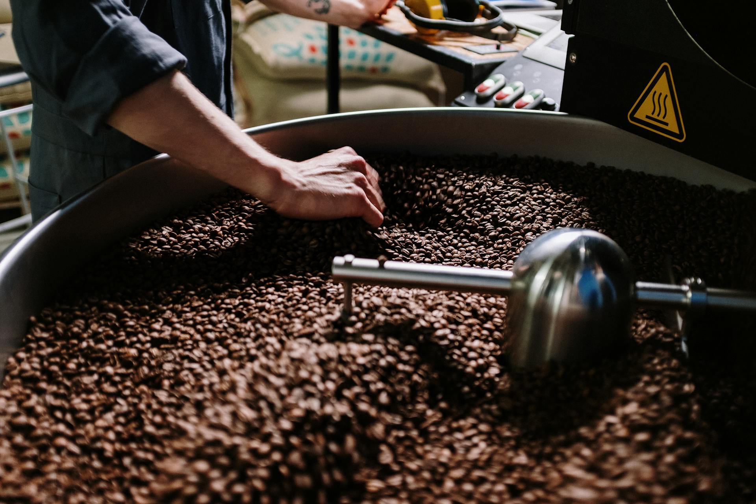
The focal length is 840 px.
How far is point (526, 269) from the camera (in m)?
0.74
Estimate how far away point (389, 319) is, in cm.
79.5
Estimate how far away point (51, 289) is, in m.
0.84
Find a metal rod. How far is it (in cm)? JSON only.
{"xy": [421, 275], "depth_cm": 74.5}
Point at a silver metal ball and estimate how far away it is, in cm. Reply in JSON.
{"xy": [568, 299], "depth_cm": 71.1}
